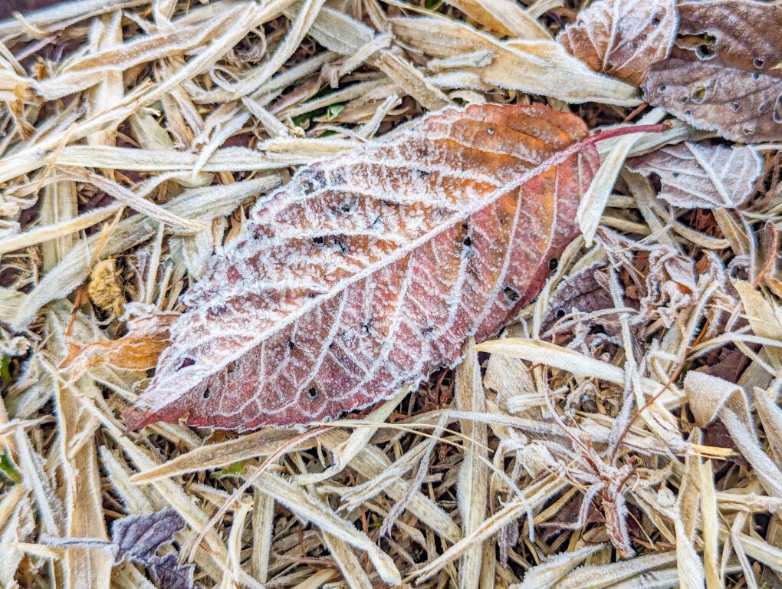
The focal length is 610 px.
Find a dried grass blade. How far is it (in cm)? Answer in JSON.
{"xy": [126, 239], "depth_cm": 11.2}
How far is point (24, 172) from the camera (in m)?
0.107
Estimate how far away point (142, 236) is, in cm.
11.2
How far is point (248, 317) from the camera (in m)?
0.100
